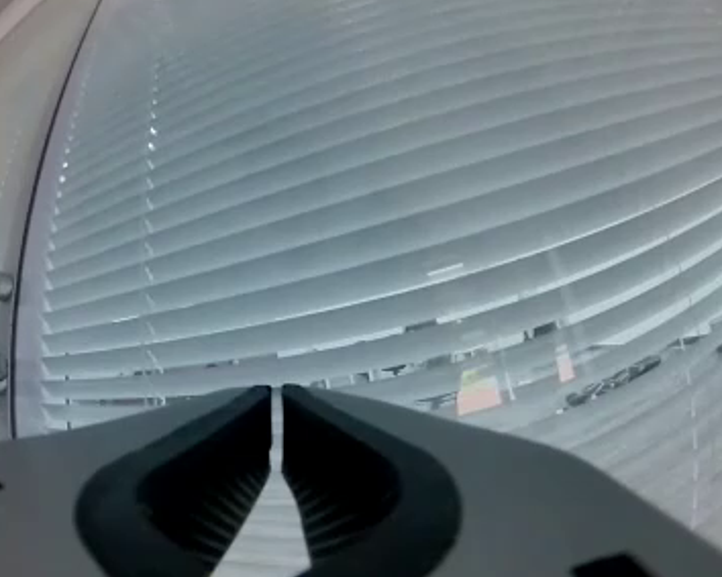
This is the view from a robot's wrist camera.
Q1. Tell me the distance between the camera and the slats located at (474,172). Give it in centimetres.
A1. 19.5cm.

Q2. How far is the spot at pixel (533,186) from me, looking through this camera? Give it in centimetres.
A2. 19.0cm.

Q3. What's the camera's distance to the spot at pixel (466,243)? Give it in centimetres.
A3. 18.8cm.

